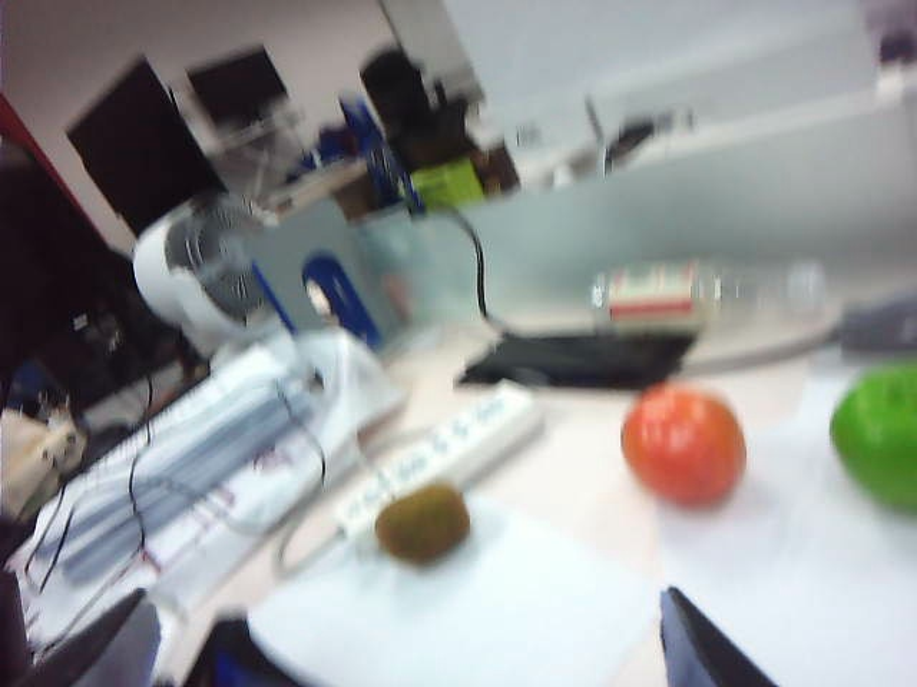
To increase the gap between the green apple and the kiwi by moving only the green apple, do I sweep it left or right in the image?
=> right
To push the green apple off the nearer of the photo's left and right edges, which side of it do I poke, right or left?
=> left
